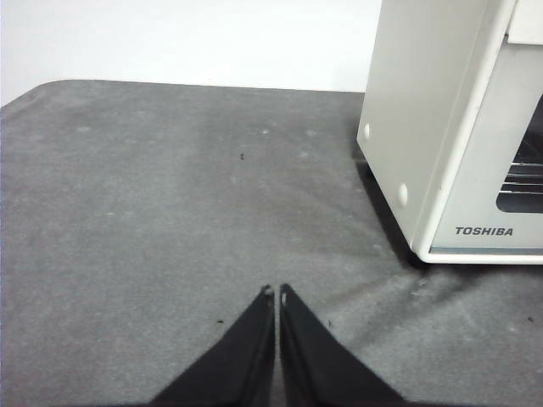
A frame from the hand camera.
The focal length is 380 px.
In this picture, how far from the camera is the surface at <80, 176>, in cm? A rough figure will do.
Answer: 40
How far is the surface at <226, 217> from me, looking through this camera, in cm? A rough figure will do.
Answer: 35
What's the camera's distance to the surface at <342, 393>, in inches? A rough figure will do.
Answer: 3
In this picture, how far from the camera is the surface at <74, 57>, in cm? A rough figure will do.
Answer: 65
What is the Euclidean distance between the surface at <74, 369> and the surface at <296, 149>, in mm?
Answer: 337
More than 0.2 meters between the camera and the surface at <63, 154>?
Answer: Yes.
